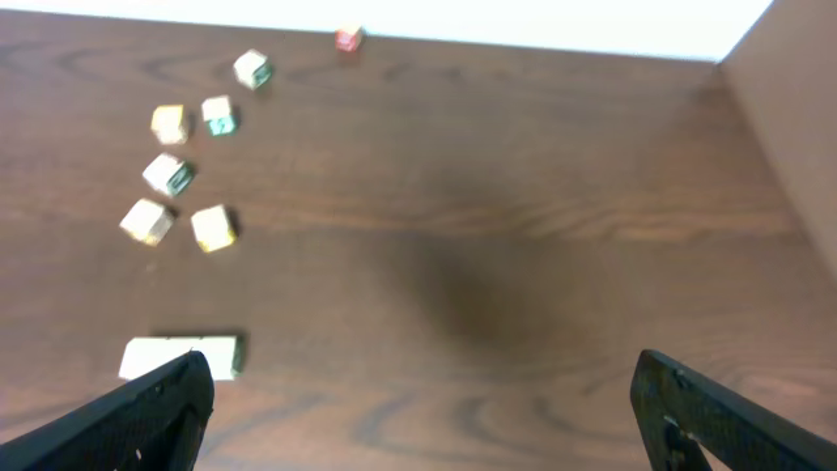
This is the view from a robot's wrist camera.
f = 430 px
The yellow cube at pixel (211, 220) is located 16.2 inches from the end effector's fingertips.
